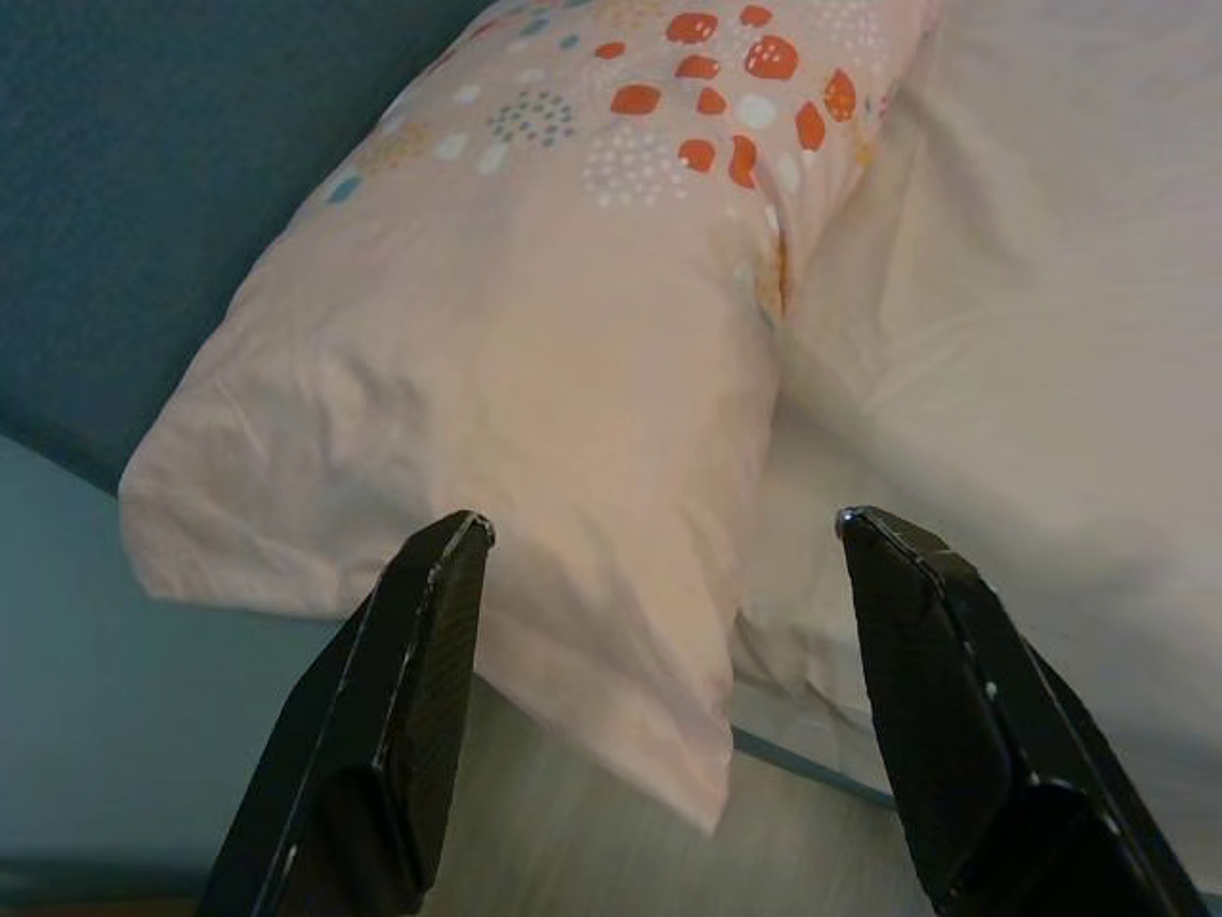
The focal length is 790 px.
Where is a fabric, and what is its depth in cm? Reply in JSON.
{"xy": [510, 316], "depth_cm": 42.0}
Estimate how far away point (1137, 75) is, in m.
0.57
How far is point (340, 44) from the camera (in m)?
0.57
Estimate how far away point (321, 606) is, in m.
0.47
